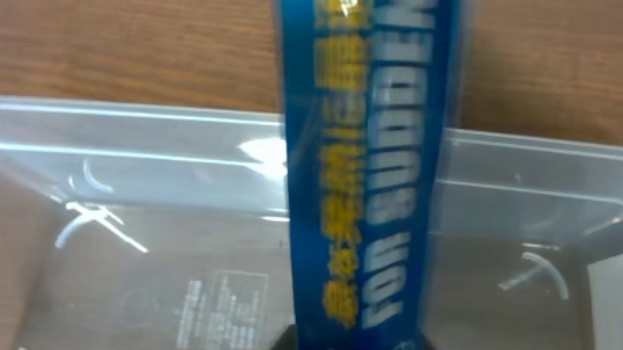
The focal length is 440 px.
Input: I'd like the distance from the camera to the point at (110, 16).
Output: approx. 0.318 metres
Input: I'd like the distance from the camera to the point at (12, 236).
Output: approx. 0.263 metres
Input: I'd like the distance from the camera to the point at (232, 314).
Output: approx. 0.232 metres
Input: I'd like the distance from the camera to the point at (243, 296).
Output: approx. 0.235 metres
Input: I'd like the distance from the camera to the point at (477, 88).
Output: approx. 0.269 metres
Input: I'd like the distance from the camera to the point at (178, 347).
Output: approx. 0.229 metres
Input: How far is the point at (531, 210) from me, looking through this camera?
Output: approx. 0.206 metres
